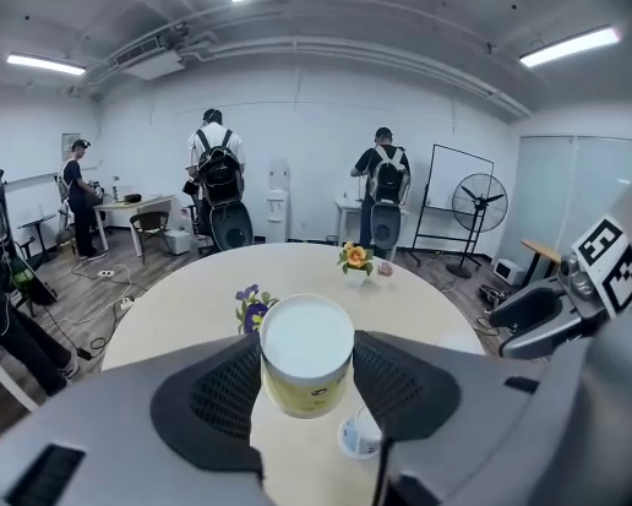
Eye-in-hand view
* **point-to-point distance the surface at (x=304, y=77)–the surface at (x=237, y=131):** 1.25 m
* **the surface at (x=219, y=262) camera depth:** 0.69 m
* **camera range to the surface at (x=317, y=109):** 2.17 m
